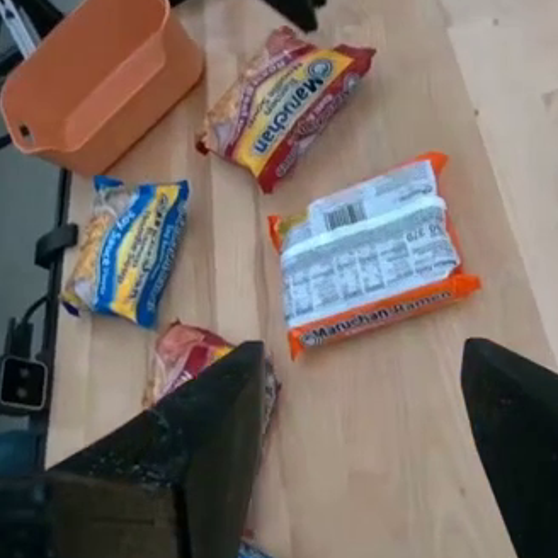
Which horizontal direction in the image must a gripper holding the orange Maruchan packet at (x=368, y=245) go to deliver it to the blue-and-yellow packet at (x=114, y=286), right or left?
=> left
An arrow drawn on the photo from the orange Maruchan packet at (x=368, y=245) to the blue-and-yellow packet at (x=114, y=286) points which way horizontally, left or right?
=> left
